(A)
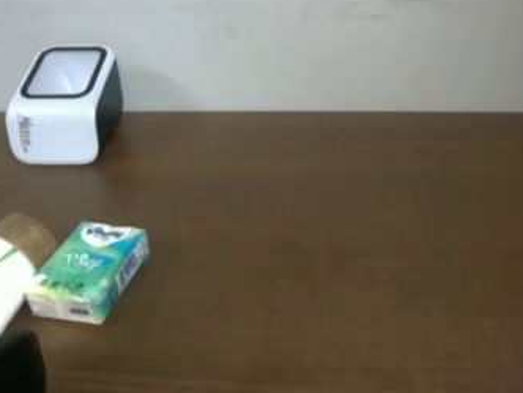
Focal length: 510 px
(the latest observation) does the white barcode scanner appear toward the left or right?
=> left
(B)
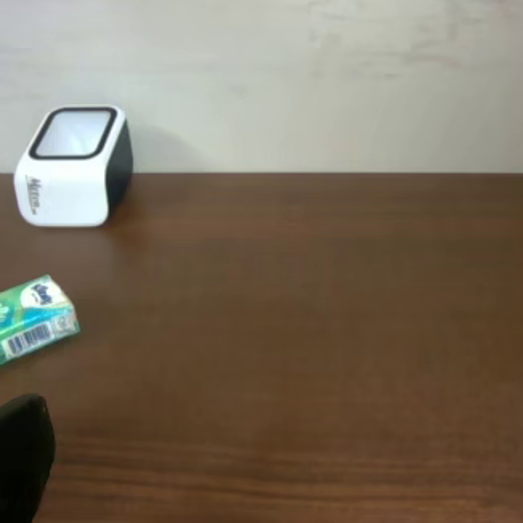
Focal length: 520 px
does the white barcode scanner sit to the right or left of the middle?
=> left
